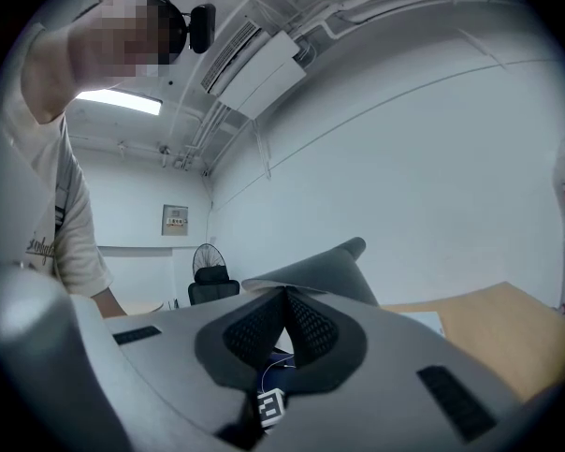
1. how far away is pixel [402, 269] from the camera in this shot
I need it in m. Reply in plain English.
It's roughly 0.69 meters from the lens.
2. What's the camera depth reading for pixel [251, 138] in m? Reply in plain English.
Maybe 1.93 meters.
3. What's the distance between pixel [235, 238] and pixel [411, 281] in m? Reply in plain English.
Best guess: 2.06 meters.
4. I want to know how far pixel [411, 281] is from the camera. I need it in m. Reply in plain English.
Pixel [411, 281] sits about 0.65 meters away.
